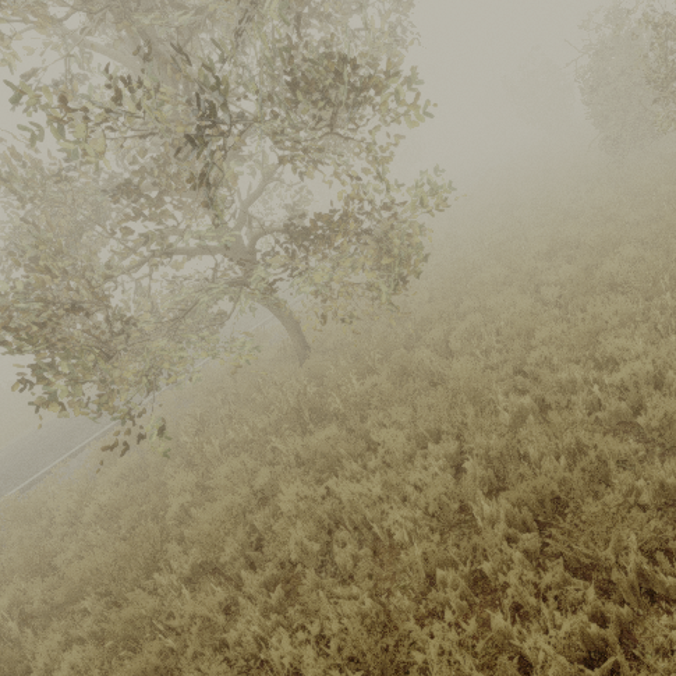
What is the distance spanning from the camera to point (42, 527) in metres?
8.42

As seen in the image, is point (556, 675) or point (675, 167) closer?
point (556, 675)

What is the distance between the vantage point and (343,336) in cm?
1024

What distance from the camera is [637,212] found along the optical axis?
993 centimetres

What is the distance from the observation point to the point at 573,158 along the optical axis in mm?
19742

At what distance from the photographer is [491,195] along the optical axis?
2039 centimetres

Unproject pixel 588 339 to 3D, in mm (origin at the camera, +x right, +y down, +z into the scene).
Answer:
(3381, 31, 5816)

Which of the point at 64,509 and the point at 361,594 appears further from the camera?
the point at 64,509

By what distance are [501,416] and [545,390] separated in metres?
0.91

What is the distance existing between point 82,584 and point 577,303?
8320 millimetres

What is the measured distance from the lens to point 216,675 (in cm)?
352

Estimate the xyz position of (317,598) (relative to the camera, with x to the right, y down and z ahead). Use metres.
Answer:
(-0.19, 2.40, 3.91)

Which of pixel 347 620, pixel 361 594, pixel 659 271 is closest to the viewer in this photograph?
pixel 347 620

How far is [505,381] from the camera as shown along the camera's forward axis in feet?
19.6

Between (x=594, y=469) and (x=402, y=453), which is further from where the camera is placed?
(x=402, y=453)

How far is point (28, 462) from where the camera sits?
519 inches

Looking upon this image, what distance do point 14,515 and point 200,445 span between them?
4.25 m

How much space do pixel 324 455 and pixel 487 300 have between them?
4517 millimetres

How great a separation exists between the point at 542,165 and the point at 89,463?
21620 millimetres

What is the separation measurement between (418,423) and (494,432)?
1.06 metres

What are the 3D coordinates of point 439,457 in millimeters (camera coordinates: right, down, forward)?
(1246, 1466, 5239)

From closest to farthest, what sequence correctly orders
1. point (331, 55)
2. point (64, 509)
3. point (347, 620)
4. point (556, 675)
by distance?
point (556, 675) < point (347, 620) < point (331, 55) < point (64, 509)

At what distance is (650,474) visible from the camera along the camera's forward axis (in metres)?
3.55
